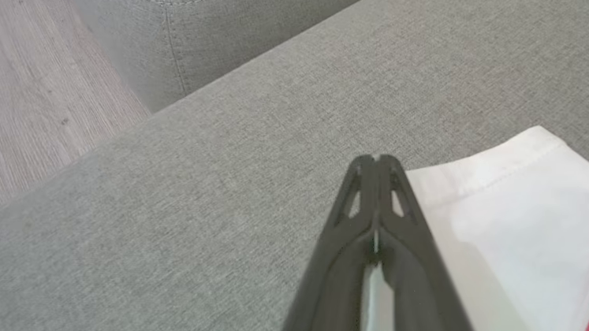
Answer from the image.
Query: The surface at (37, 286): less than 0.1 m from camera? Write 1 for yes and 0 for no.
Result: 0
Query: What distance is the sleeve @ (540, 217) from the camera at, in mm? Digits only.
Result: 139
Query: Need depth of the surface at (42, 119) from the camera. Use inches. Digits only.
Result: 27.3
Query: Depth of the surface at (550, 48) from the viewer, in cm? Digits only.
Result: 18.2
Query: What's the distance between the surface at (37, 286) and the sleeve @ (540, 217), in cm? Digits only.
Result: 21.0
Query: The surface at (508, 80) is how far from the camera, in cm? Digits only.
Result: 17.9
